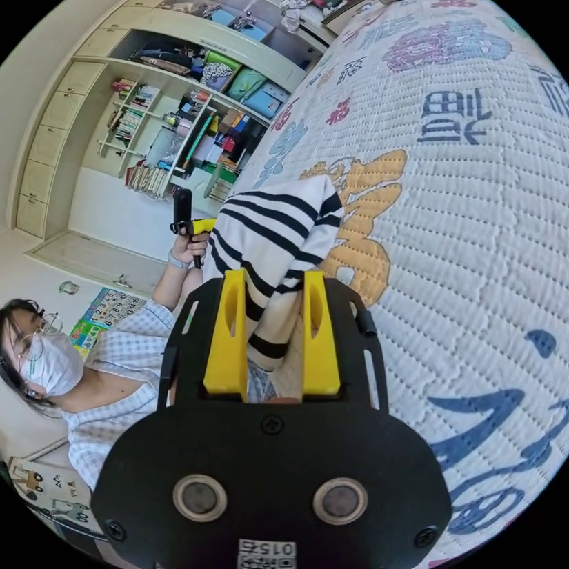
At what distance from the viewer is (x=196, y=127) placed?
1377mm

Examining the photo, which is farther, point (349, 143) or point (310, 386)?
point (349, 143)

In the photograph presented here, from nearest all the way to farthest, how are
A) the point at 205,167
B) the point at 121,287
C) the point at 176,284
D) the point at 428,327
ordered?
the point at 428,327, the point at 176,284, the point at 121,287, the point at 205,167

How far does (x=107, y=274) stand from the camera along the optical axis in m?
1.43

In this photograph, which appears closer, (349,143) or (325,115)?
(349,143)

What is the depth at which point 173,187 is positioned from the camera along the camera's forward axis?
168.1cm

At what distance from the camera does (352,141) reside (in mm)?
163

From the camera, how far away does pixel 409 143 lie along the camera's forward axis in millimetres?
107

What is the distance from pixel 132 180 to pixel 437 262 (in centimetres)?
223.2

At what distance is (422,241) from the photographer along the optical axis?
0.10 metres

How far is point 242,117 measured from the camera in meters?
1.42

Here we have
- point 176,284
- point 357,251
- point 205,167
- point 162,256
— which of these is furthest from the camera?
point 162,256

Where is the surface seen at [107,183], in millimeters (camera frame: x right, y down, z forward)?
(-2081, -1167, 1496)

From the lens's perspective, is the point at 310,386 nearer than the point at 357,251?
Yes

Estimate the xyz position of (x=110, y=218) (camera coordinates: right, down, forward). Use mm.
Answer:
(-2149, -796, 1712)

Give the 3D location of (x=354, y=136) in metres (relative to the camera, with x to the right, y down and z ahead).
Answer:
(0.076, -0.154, 0.162)

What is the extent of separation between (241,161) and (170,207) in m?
1.03

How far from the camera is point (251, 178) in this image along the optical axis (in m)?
0.39

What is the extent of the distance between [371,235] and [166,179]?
6.682 feet

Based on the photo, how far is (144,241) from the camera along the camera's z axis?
207.7cm

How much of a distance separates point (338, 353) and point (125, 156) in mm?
2618

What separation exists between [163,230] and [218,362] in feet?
8.72

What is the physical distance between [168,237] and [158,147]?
1.13 m
